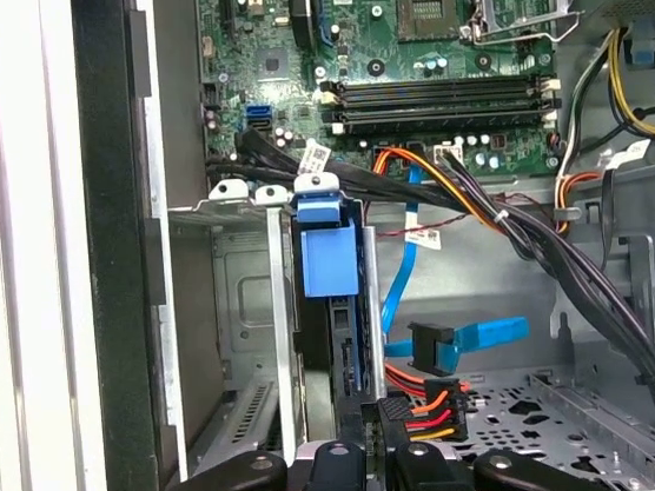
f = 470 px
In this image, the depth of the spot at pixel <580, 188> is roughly 0.288 metres.
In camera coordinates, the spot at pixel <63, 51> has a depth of 0.340 metres.
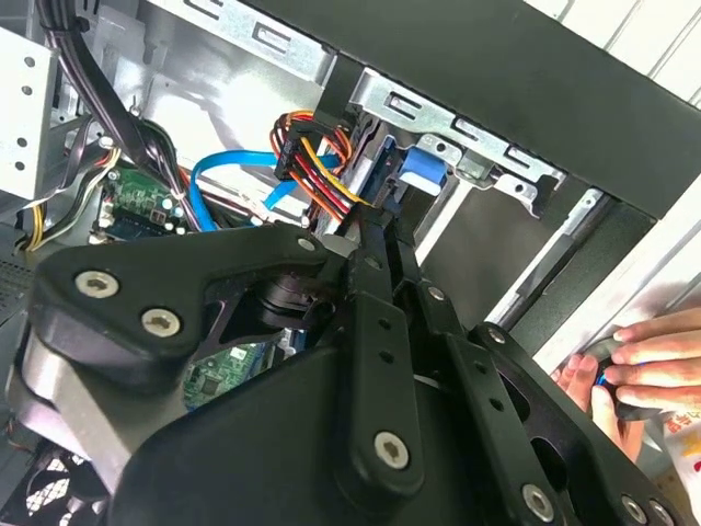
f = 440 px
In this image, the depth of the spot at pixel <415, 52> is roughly 0.134 metres.
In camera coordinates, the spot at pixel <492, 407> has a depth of 0.081 metres.
